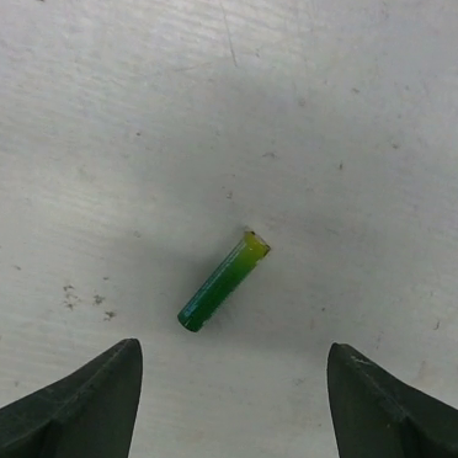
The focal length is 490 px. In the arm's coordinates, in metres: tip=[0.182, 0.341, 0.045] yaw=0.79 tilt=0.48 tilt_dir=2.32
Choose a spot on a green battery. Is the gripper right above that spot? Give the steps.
Green battery: at (251, 249)
Spot straight below the gripper: (231, 299)
Offset right in the picture ~ 0.006 m
Offset up in the picture ~ 0.022 m
Picture right, in the arm's axes = (cos(yaw), sin(yaw)) = (cos(0.79), sin(0.79)) = (0.704, 0.710)
Picture up, in the arm's axes = (-sin(yaw), cos(yaw)) = (-0.710, 0.704)
Move = offset right * picture right + offset up * picture up = 0.006 * (0.704, 0.710) + 0.022 * (-0.710, 0.704) = (-0.011, 0.020) m
New position = tip + move = (0.182, 0.341) + (-0.011, 0.020) = (0.171, 0.361) m
Distance to move = sqrt((-0.011)**2 + 0.020**2) = 0.023 m
Lined up (within 0.02 m)? 0.023 >= 0.02, so no
